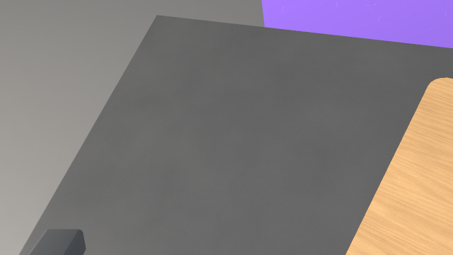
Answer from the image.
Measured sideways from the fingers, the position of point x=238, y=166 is 1 cm to the left.
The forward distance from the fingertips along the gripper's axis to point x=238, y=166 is 14 cm.
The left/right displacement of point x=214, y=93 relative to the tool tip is 3 cm to the left.
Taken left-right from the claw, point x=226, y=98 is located 2 cm to the left.
